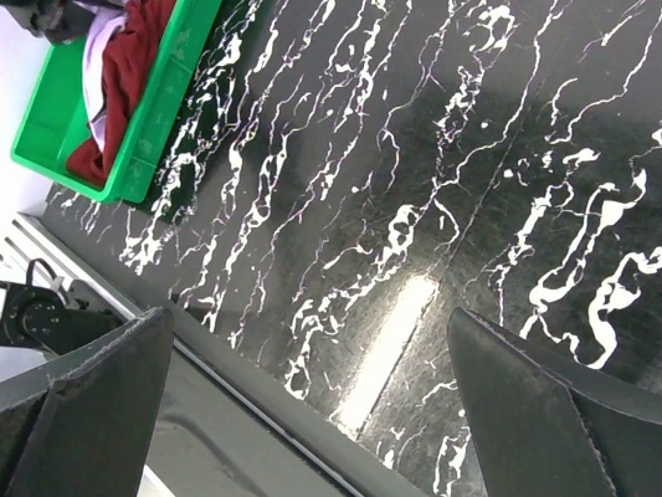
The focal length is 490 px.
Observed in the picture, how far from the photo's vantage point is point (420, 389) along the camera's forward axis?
39.5cm

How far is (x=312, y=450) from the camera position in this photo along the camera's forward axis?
0.430m

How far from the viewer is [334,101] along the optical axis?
491mm

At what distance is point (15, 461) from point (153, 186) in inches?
22.21

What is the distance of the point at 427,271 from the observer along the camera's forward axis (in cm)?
41.1

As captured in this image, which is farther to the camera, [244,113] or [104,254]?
[104,254]

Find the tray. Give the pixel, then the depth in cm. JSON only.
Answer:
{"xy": [167, 76], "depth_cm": 56.2}

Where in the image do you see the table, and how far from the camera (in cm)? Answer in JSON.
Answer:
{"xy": [309, 318], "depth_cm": 45.6}

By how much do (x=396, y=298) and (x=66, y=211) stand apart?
51.2 cm

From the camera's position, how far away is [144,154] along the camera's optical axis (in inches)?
22.49

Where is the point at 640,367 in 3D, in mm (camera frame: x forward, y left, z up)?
(330, -207, -80)

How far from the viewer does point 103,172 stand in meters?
0.601

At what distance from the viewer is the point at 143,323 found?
0.415 feet

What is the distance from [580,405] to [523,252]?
0.320m

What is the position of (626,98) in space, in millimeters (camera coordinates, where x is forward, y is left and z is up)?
(366, -219, 111)

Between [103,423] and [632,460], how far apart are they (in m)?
0.095

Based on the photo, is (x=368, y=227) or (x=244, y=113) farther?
(x=244, y=113)

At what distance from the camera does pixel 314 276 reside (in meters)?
0.462
